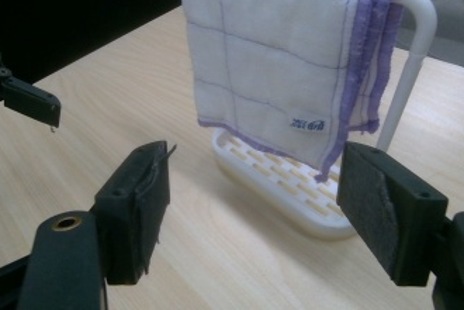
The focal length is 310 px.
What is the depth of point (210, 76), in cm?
23.8
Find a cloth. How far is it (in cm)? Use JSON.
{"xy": [291, 31], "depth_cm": 16.8}
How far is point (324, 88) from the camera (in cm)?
17.5
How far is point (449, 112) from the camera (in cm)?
33.5
